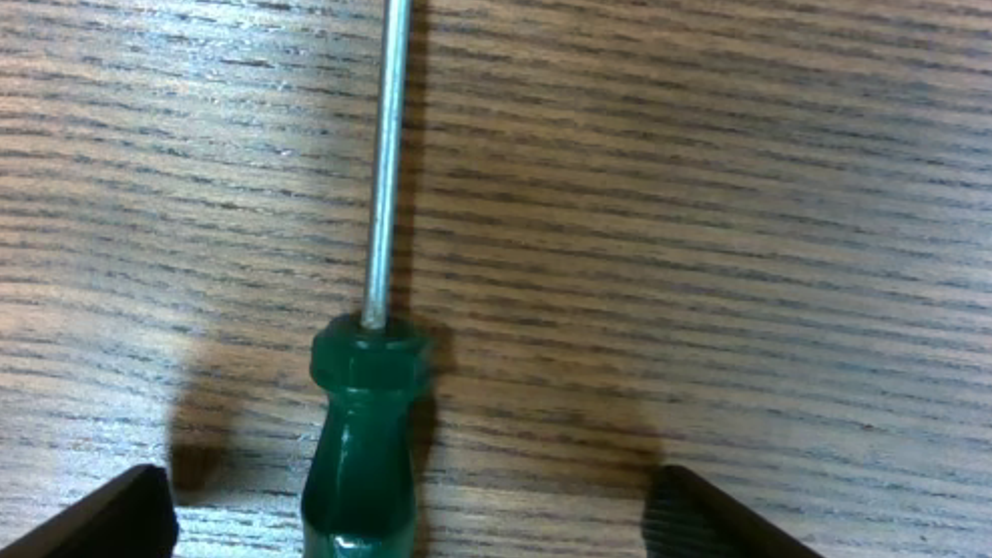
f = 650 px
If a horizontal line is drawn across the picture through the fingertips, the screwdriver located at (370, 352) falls above it.
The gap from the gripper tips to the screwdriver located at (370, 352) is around 2.8 cm.
